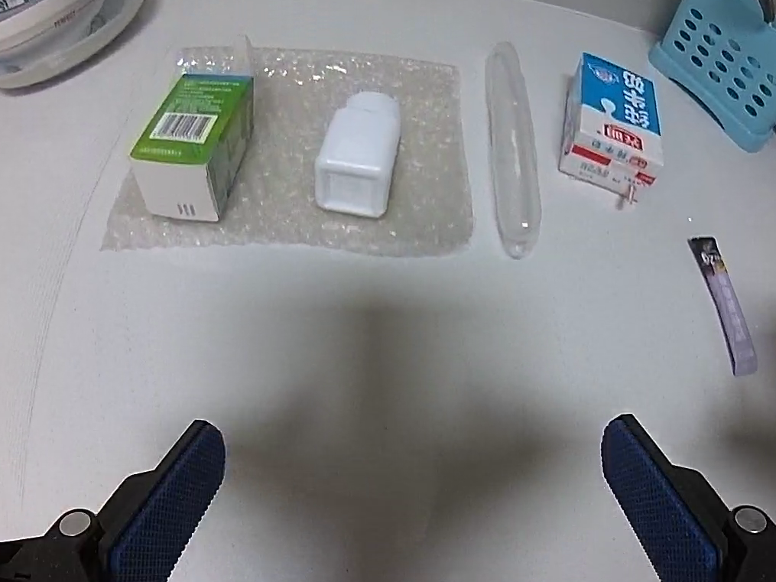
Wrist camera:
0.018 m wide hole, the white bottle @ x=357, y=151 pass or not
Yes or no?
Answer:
no
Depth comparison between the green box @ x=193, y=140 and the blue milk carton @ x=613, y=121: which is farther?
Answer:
the blue milk carton
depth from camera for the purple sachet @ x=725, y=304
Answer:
about 27.6 cm
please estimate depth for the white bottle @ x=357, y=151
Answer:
about 23.4 cm
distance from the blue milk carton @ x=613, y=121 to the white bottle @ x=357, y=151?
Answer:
about 18.1 cm
